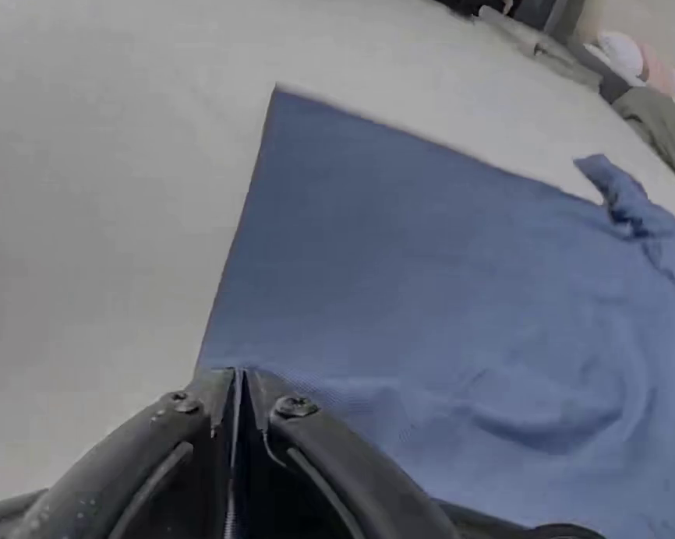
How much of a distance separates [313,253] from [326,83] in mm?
265

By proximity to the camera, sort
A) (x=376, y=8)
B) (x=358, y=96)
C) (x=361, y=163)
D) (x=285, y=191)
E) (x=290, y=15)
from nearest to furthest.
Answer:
1. (x=285, y=191)
2. (x=361, y=163)
3. (x=358, y=96)
4. (x=290, y=15)
5. (x=376, y=8)

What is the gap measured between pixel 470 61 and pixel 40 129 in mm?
732

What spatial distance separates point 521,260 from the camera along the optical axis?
0.343m

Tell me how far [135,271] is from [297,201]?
125 mm

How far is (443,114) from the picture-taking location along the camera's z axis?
1.652ft

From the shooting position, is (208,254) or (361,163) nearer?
(208,254)

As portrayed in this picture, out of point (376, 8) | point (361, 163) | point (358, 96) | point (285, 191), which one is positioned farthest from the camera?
point (376, 8)

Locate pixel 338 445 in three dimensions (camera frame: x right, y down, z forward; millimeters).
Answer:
(1, 34, 82)

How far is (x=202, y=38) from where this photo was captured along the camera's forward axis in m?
0.446

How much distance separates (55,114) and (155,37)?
0.199 metres

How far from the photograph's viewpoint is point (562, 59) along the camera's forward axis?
1.008 m

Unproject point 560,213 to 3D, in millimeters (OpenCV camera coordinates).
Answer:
(231, -49, 422)

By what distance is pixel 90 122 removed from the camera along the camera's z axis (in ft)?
0.920

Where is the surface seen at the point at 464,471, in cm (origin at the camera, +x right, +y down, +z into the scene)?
(6.4, 9.8, 19.9)

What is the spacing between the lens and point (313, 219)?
293 mm

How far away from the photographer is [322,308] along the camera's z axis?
244 millimetres

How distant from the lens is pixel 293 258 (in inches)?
10.34

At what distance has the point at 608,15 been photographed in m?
2.305

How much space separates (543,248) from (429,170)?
0.407 feet

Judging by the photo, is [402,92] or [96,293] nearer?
[96,293]

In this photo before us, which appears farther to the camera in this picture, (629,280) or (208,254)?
(629,280)

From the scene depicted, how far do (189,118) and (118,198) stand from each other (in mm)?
114
